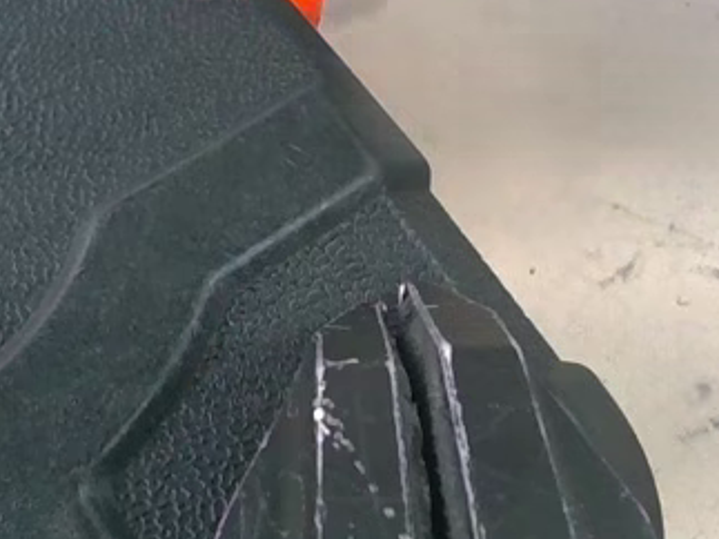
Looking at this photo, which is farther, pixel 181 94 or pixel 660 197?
pixel 660 197

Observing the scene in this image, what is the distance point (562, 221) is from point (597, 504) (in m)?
0.111

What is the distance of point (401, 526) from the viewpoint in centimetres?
6.3

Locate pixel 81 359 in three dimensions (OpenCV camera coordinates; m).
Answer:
(-0.031, 0.010, 0.096)

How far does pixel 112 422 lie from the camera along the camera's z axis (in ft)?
0.304

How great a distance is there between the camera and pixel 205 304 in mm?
103

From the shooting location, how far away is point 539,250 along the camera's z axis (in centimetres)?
16.9

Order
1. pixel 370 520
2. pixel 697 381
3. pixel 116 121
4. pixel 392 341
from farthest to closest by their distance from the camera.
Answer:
pixel 697 381 > pixel 116 121 > pixel 392 341 > pixel 370 520

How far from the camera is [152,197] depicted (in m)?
0.109

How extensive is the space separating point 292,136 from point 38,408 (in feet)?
0.159

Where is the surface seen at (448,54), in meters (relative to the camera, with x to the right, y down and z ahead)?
(0.018, -0.045, 0.186)

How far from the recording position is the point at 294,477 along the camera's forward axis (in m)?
0.067

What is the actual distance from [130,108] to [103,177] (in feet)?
0.040

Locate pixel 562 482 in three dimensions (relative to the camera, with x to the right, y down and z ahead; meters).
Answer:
(0.015, 0.016, 0.067)

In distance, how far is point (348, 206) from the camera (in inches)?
4.50

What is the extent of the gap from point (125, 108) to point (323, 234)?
0.032 meters

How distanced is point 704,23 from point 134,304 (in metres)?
0.153

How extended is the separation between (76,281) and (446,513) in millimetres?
55

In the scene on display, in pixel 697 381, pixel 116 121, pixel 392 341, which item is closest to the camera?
pixel 392 341

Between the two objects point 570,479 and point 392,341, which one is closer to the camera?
point 570,479

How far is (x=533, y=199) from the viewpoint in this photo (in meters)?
0.173

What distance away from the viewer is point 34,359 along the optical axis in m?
0.095

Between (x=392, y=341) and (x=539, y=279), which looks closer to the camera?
(x=392, y=341)
